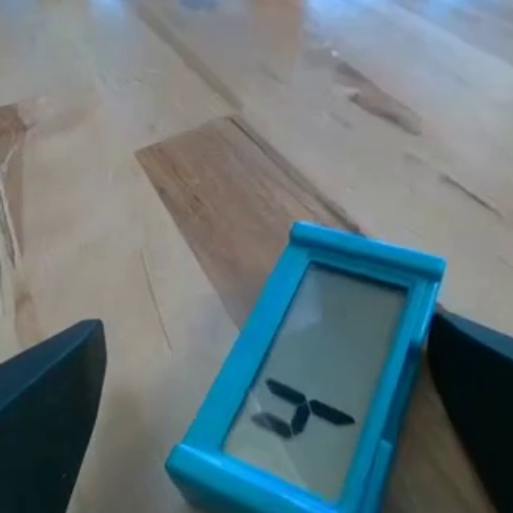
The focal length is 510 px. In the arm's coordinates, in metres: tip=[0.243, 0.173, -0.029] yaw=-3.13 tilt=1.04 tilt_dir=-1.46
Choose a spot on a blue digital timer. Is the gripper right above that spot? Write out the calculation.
Blue digital timer: pixel (323, 378)
Where the gripper would land: (280, 336)
Error right in the image ≈ 0.008 m
Error up in the image ≈ -0.014 m
Image right, in the arm's axes = (cos(yaw), sin(yaw)) = (cos(-3.13), sin(-3.13)) = (-1.000, -0.012)
Image up, in the arm's axes = (-sin(yaw), cos(yaw)) = (0.012, -1.000)
Move = error right * image right + error up * image up = 0.008 * (-1.000, -0.012) + (-0.014) * (0.012, -1.000) = (-0.008, 0.014) m
Goal = tip + move = (0.243, 0.173) + (-0.008, 0.014) = (0.235, 0.187) m
Length of the move = sqrt((-0.008)^2 + 0.014^2) = 0.016 m
Lined up (within 0.02 m)? 0.016 < 0.02, so yes
